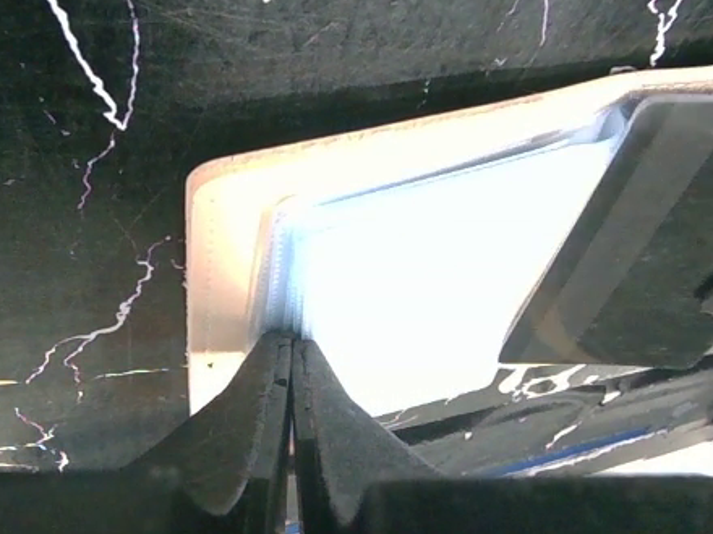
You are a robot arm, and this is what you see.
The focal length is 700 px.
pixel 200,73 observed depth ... 9.1 centimeters
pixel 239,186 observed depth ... 10.8 centimeters
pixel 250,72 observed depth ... 9.4 centimeters
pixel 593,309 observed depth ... 17.1 centimeters
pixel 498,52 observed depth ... 10.9 centimeters
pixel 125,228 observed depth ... 11.0 centimeters
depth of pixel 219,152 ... 10.4 centimeters
